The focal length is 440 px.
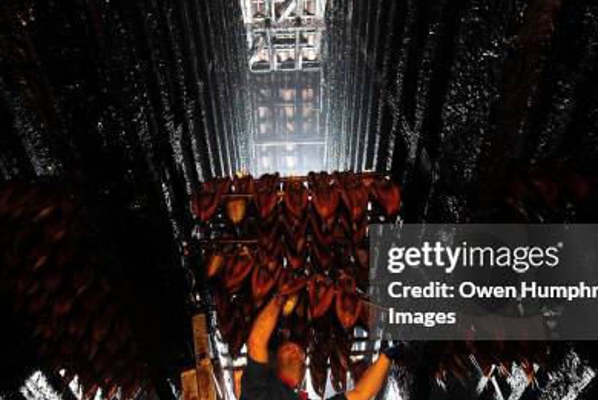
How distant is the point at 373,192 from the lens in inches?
139

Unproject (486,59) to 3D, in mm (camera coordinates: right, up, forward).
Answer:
(918, 694, 2148)

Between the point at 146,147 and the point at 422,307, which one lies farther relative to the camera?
the point at 422,307

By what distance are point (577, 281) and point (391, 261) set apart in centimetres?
127

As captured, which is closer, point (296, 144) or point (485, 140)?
point (485, 140)

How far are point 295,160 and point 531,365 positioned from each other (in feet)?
64.9

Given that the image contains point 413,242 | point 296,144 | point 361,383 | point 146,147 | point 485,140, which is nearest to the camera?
point 485,140

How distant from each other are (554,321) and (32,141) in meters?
4.52

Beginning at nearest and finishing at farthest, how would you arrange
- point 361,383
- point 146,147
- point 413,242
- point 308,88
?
point 146,147, point 413,242, point 361,383, point 308,88

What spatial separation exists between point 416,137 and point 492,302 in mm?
1881

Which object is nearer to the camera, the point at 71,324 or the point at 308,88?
the point at 71,324

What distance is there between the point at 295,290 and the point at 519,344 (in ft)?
5.61

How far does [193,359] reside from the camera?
11.7 feet

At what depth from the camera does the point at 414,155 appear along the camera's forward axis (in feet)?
14.9

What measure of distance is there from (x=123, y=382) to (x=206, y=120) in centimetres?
491

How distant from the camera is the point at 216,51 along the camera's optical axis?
8.16 m

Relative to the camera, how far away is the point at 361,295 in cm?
344

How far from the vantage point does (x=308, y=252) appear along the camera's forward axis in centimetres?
352

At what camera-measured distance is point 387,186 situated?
3.53 meters

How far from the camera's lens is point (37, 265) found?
8.94 ft

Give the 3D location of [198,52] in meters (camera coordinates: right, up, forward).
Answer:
(-1.60, 2.34, 6.80)

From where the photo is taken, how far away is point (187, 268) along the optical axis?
374 centimetres

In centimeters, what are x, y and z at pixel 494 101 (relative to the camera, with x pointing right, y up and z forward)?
(96, 49, 218)
